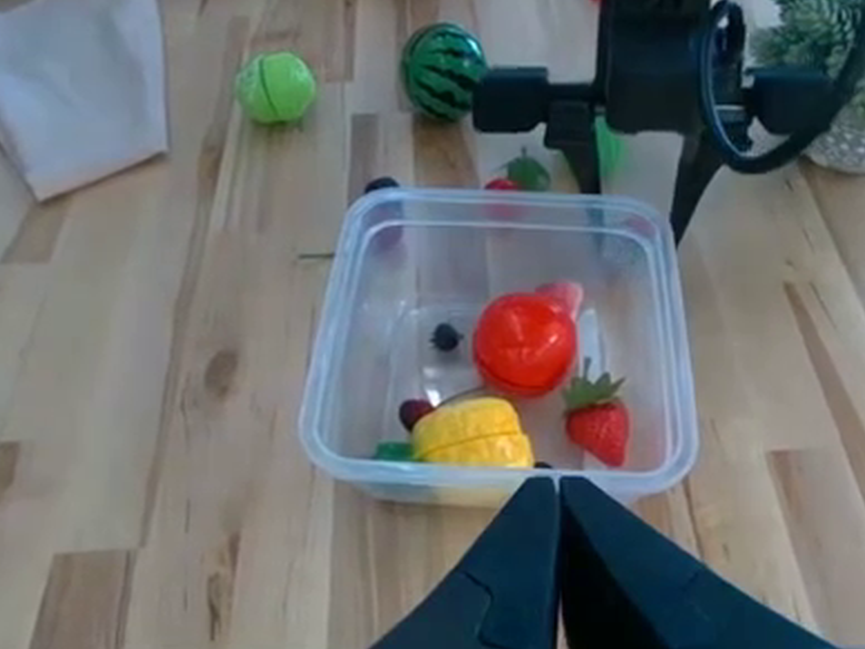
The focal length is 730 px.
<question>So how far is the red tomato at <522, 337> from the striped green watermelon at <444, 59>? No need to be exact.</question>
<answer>About 23 cm.</answer>
